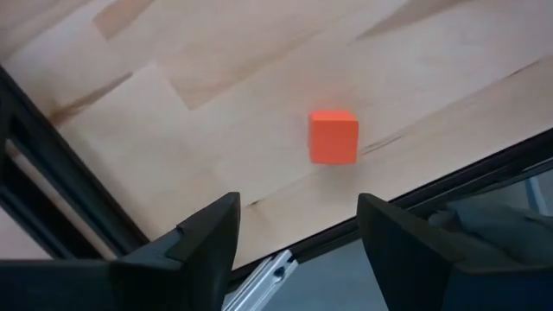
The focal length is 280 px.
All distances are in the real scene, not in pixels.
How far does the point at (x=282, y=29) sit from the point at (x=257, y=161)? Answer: It comes to 9.8 cm.
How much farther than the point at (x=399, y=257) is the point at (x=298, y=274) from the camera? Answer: 18.1 cm, approximately.
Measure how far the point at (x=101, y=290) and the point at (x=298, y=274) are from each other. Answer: Somewhere around 24.6 cm.
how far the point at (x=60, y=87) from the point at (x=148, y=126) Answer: Around 7.1 cm, point to point.
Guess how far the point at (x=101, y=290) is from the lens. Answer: I'd estimate 3.5 cm.
